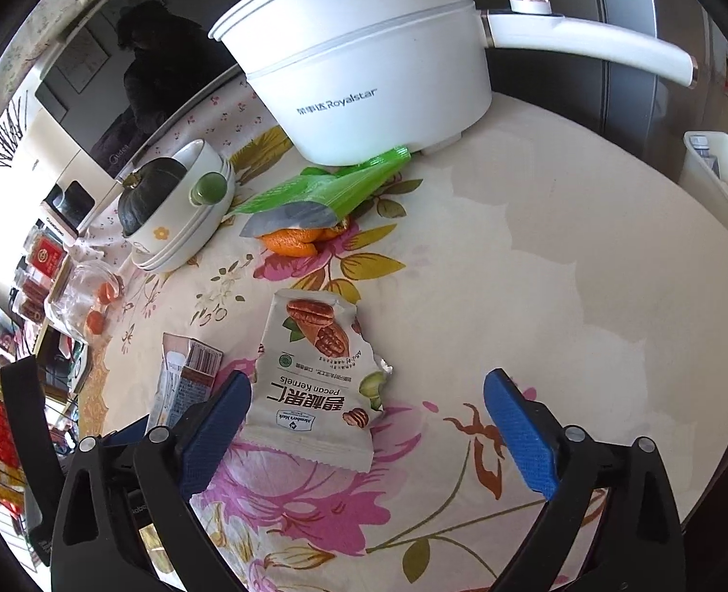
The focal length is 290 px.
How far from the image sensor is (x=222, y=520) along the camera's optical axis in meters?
0.143

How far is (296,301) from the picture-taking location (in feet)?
0.566

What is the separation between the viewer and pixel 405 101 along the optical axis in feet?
0.577

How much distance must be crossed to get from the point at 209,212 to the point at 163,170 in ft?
0.277

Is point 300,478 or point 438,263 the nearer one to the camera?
point 300,478

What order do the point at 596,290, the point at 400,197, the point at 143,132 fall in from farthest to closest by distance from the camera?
the point at 143,132 > the point at 400,197 > the point at 596,290

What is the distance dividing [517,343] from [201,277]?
28.5cm

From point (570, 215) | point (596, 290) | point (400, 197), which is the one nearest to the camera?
point (596, 290)

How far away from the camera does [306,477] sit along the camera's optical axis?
0.140m

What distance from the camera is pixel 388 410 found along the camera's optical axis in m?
0.144

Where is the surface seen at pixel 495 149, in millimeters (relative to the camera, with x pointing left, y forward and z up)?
(-107, 202, 120)

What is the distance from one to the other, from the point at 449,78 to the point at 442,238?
126 millimetres

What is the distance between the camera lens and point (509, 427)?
8.5 cm

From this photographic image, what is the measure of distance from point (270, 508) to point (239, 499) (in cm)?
2.9

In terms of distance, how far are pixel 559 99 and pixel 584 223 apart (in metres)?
0.305

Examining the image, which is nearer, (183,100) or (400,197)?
(400,197)

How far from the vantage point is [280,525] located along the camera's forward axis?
12.9cm

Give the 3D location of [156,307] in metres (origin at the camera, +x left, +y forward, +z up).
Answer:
(0.253, 0.294, -0.015)

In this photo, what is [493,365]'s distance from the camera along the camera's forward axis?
5.24 inches

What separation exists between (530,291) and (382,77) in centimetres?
16.6

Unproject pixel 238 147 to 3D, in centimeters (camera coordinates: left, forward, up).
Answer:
(20.1, 39.3, 23.5)

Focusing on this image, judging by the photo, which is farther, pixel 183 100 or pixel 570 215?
pixel 183 100

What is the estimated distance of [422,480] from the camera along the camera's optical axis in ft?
0.391
